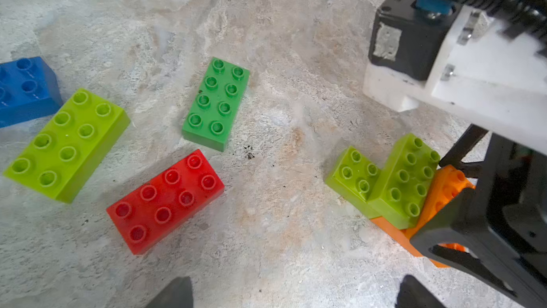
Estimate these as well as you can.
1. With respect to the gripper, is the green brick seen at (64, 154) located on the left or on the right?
left
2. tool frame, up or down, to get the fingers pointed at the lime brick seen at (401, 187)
down
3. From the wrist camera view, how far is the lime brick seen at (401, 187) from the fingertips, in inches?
4.9
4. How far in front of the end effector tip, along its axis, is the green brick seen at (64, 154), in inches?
3.0
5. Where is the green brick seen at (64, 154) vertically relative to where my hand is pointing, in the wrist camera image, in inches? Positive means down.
-0.2
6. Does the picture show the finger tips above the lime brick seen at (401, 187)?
no
